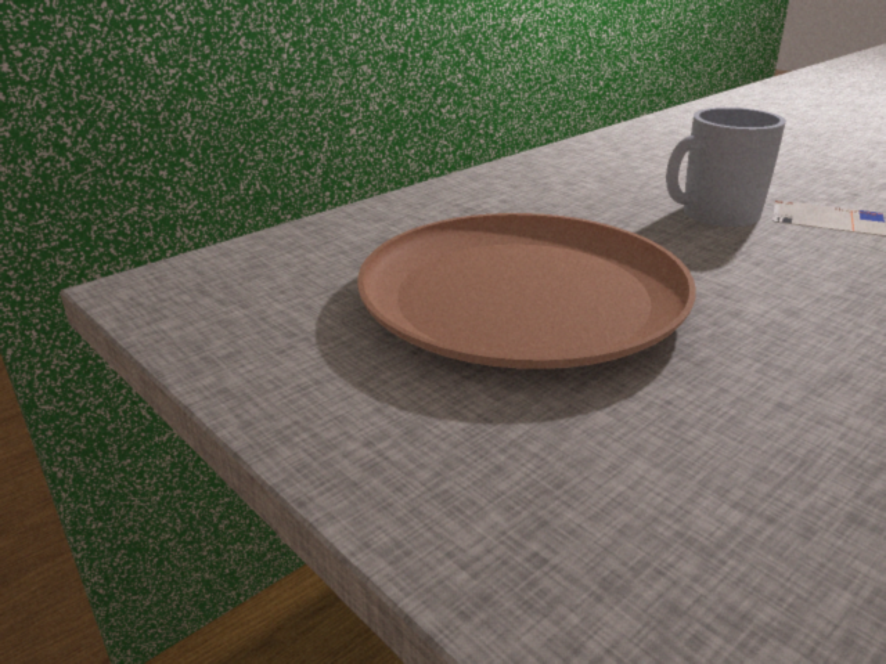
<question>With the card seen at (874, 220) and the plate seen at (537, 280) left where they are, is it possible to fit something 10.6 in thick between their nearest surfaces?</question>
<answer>no</answer>
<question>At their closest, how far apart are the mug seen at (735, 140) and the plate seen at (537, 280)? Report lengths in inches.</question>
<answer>3.0 in</answer>
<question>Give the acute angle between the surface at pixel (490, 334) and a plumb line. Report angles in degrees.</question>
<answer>90°</answer>
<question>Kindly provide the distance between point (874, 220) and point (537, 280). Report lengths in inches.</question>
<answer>12.5 in</answer>
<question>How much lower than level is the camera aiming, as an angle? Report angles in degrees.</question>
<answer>30°</answer>
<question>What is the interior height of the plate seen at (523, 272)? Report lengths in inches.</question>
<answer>0.6 in</answer>
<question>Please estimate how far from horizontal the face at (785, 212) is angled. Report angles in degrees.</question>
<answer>0°</answer>
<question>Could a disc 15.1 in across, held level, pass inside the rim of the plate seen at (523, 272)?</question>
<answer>no</answer>
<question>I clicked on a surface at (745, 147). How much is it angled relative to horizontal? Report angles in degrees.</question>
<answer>89°</answer>
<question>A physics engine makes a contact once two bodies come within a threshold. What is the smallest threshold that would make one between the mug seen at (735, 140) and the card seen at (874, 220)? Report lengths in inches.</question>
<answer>0.4 in</answer>
